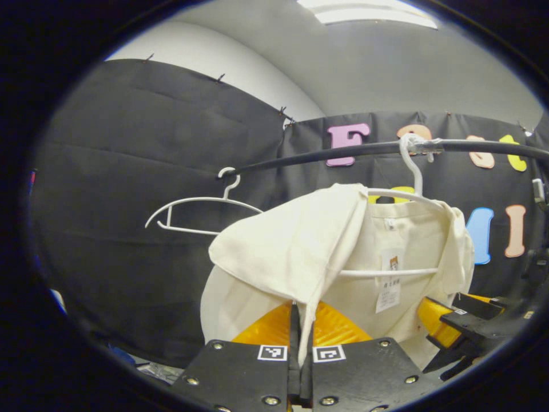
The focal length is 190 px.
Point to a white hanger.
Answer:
[412, 171]

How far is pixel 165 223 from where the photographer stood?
0.768m

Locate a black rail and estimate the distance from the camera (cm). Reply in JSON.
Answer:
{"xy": [335, 153], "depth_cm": 28.1}

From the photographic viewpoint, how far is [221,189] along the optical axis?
996 mm

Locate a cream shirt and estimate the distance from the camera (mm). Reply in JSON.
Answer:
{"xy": [404, 269], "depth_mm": 194}

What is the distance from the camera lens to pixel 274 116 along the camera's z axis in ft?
4.344

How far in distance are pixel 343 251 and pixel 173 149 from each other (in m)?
0.985

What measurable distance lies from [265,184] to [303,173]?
26.0 cm

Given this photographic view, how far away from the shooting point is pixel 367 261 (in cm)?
17.9

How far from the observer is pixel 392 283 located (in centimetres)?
18.2

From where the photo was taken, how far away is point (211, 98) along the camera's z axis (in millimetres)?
972

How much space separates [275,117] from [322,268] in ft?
4.889

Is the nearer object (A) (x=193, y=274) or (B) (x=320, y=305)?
(B) (x=320, y=305)

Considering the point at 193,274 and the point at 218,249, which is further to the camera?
the point at 193,274

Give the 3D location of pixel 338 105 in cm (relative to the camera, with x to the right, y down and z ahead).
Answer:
(85.9, -167.4, 215.0)

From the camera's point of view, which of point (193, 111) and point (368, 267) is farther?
point (193, 111)

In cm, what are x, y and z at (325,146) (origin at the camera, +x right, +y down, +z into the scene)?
(32.1, -44.8, 110.4)

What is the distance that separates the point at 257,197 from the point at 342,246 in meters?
1.026

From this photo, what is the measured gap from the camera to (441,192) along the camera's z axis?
0.571 meters

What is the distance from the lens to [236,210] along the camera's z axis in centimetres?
105.5
